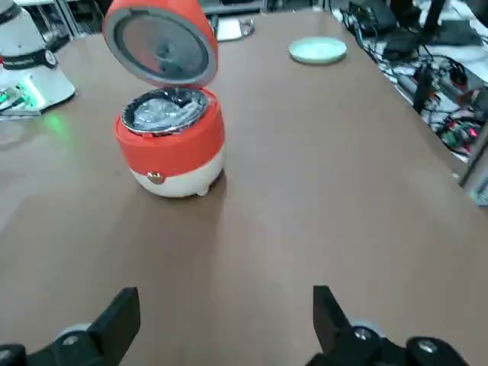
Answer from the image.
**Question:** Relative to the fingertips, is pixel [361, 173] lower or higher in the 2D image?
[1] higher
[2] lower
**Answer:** [1]

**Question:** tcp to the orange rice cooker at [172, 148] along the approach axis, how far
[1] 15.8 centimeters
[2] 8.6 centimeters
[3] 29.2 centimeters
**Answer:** [3]

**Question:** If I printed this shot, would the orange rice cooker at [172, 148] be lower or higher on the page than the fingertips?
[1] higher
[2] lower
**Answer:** [1]

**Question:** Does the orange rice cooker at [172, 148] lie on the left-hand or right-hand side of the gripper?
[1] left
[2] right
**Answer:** [1]

